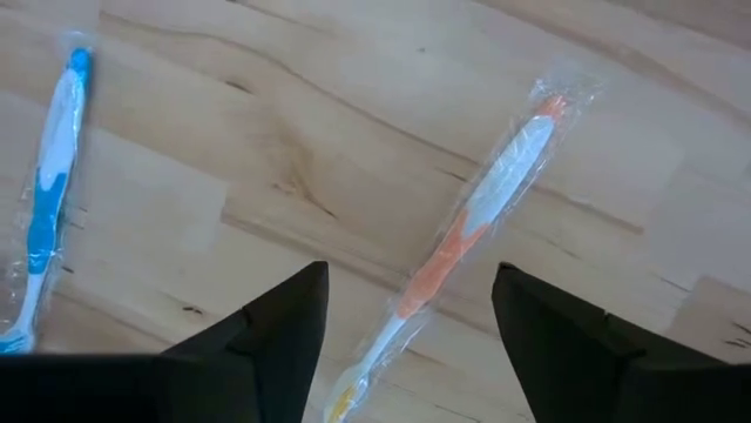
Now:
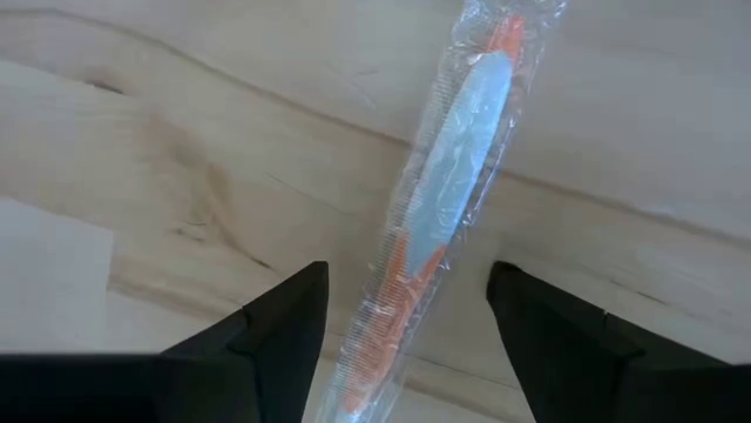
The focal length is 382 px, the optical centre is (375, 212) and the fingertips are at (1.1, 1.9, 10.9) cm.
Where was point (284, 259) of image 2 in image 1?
[345, 212]
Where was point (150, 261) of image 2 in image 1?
[252, 205]
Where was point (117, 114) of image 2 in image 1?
[244, 106]
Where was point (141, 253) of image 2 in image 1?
[247, 199]
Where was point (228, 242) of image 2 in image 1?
[308, 197]
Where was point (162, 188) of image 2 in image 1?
[266, 157]
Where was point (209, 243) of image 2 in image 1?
[295, 196]
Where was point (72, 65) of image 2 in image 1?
[217, 71]
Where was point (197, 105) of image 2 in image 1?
[298, 107]
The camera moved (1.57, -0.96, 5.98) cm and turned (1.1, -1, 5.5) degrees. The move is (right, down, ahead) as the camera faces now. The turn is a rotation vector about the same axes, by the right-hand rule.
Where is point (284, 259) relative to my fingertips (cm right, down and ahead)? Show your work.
Same point in image 1: (345, 212)
Lens distortion: small
Corrected for the turn = (345, 212) rotated by (-1.1, 1, -5.5) degrees = (352, 222)
Parallax in x = 352 - 284 = 68 px
Pixels from centre = 352 - 375 = -23 px
Depth = (focal length * move right - pixels from centre * move ahead) / parallax = (382 * 1.57 - (-23) * 5.98) / 68 = (599.74 - (-137.54)) / 68 = 737.28 / 68 = 10.8 cm
Right of the camera = (x - centre x) * depth / focal length = (284 - 375) * 10.8 / 382 = -2.6 cm
Down from the camera = (y - centre y) * depth / focal length = (259 - 212) * 10.8 / 382 = 1.3 cm
Offset = (right, down, depth) - fingertips = (-2.6, 1.3, 10.8) - (1.1, 1.9, 10.9) = (-3.7, -0.6, -0.1) cm
Would the fingertips close on that exact spot? maybe
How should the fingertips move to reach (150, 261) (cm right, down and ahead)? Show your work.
Same point in image 1: (252, 205)
Lens distortion: small
Corrected for the turn = (252, 205) rotated by (-1.1, 1, -5.5) degrees = (260, 224)
Parallax in x = 260 - 150 = 110 px
Pixels from centre = 260 - 375 = -115 px
Depth = (focal length * move right - pixels from centre * move ahead) / parallax = (382 * 1.57 - (-115) * 5.98) / 110 = (599.74 - (-687.7)) / 110 = 1287.44 / 110 = 11.7 cm
Right of the camera = (x - centre x) * depth / focal length = (150 - 375) * 11.7 / 382 = -6.9 cm
Down from the camera = (y - centre y) * depth / focal length = (261 - 212) * 11.7 / 382 = 1.5 cm
Offset = (right, down, depth) - fingertips = (-6.9, 1.5, 11.7) - (1.1, 1.9, 10.9) = (-8.0, -0.4, 0.8) cm
Would the fingertips close on that exact spot? no
